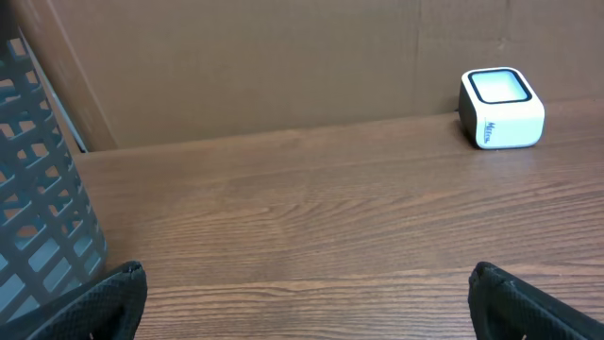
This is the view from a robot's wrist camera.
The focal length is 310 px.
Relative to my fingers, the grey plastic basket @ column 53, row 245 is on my left.
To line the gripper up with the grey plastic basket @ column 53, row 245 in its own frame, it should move 195 millimetres left and 83 millimetres down.
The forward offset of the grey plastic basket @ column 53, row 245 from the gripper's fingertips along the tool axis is 115 millimetres.
